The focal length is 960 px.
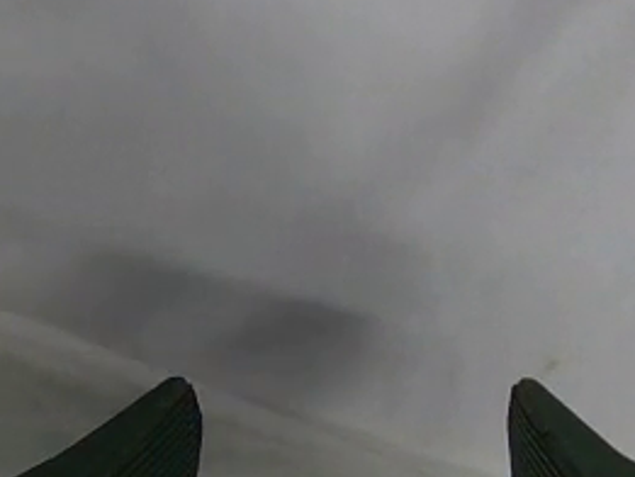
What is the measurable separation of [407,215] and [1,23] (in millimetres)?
70

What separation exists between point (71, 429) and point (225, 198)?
0.04m

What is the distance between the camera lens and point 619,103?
0.570 ft

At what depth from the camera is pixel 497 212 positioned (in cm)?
17.0

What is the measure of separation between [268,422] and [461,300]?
4.1 cm

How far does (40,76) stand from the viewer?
5.53 inches

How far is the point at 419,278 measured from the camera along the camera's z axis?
16.8cm

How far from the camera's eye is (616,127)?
0.17 meters

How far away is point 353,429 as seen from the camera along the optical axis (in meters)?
0.17

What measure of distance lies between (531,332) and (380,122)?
5.1 centimetres

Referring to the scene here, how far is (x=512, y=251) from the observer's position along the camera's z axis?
173 mm

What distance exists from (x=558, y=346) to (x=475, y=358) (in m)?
0.02

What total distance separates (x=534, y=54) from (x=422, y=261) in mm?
41

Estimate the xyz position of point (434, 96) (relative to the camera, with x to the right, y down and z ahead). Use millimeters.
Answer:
(20, -24, 161)

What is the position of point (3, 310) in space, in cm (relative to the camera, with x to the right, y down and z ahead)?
(-4.7, 1.1, 14.6)

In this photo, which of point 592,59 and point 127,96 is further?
point 592,59

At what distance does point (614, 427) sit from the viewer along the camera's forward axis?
18.9 cm

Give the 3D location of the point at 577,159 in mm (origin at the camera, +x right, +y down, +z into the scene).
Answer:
(48, -15, 173)

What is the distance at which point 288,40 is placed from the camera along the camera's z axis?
0.15m

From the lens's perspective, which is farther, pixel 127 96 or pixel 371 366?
pixel 371 366
